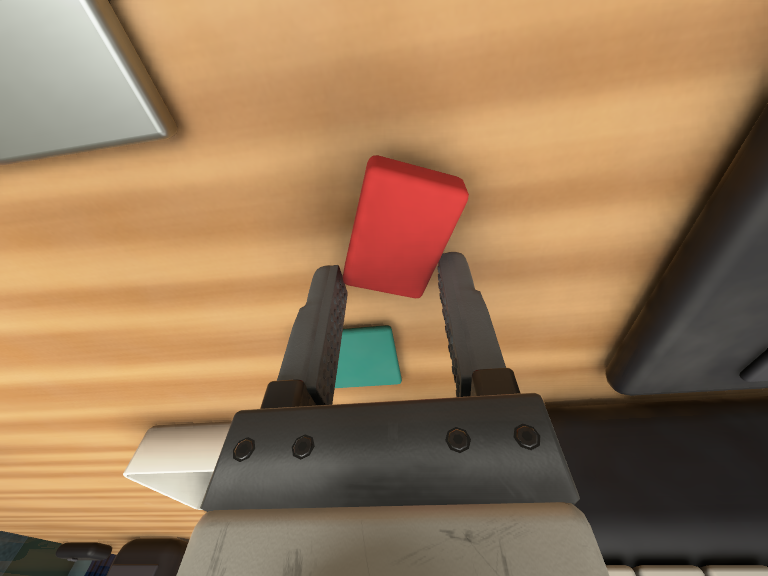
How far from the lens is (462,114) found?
0.348 ft

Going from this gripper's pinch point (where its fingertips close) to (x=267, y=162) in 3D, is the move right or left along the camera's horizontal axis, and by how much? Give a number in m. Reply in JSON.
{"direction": "left", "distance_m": 0.047}

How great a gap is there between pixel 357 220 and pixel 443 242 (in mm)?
31

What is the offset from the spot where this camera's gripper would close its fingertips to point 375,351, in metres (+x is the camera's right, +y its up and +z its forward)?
(-0.008, -0.044, 0.057)

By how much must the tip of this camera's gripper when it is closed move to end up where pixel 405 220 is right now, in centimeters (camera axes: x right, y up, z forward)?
(0.5, 1.7, -2.6)

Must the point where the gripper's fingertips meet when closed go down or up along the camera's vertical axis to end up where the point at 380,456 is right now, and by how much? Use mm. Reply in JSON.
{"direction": "down", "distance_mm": 39}

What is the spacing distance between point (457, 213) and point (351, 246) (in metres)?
0.039

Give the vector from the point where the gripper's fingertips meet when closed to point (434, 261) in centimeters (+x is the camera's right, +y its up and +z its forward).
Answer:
(1.6, 0.4, -1.4)

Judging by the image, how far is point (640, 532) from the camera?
0.175m

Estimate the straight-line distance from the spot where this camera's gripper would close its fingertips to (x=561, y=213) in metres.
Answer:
0.076

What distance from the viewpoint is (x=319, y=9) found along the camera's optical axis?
8.8 cm

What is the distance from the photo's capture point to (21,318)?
0.598 ft

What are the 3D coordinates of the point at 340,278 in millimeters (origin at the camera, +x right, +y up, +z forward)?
(-17, 4, 126)

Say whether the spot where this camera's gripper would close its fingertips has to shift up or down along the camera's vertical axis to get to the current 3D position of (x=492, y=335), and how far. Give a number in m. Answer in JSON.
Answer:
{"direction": "down", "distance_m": 0.019}

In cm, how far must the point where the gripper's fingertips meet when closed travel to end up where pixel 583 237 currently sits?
8.8

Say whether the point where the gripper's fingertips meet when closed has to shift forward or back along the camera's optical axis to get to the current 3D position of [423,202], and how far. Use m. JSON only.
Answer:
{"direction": "back", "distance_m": 0.031}

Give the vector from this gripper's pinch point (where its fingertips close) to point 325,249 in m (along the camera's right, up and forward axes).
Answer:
(-0.030, 0.012, 0.015)

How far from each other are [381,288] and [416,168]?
4.7 cm

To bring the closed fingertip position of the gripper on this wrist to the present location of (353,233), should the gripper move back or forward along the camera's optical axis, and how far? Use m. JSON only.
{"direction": "back", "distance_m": 0.020}

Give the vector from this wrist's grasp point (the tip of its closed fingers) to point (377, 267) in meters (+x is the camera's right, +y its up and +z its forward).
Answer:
(-0.005, 0.002, -0.012)
